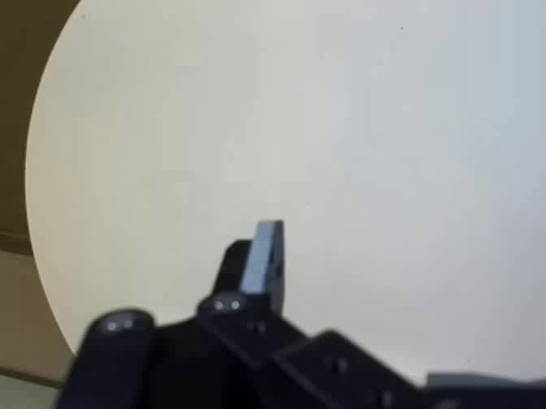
**In this picture, how far from the camera is the spot at pixel (522,404) (inches)? Use a full sentence.**
The camera sees the spot at pixel (522,404) at a depth of 3.6 inches.

**Is the spot at pixel (513,401) in excess of 6.6 inches from the lens? Answer yes or no.**
No.

**For this photo, is the spot at pixel (304,403) or the spot at pixel (160,342) closer to the camera? Use a full sentence.**
Measured from the camera, the closer of the spot at pixel (304,403) and the spot at pixel (160,342) is the spot at pixel (304,403).

**how far away is the spot at pixel (111,395) from the camera in this shot
[inches] Use a full sentence.**
The camera sees the spot at pixel (111,395) at a depth of 3.8 inches.

